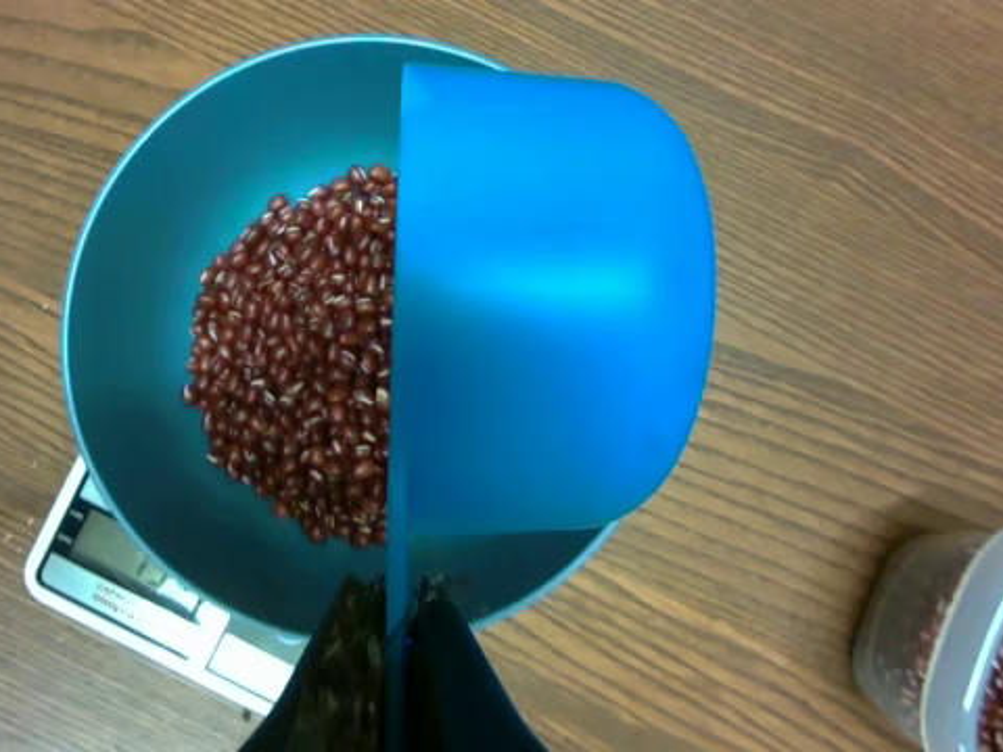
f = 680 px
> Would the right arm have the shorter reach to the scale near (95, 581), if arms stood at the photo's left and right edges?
no
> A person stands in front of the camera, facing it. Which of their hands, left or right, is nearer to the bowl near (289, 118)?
right
